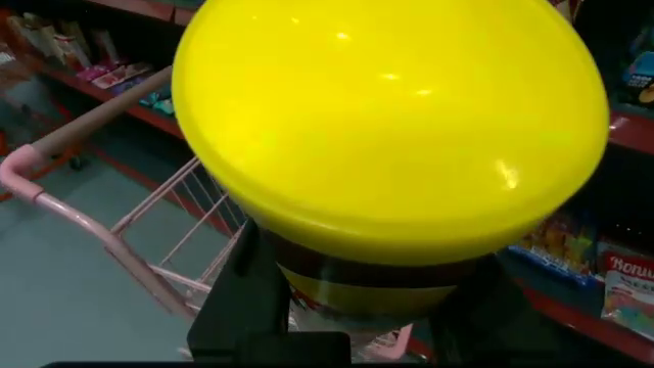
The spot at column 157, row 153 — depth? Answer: 173 cm.
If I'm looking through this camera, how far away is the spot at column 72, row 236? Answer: 153 cm.
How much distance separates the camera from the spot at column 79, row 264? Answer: 144 cm.
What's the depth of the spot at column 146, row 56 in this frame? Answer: 145 cm.
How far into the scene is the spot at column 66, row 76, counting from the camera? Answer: 147 cm.
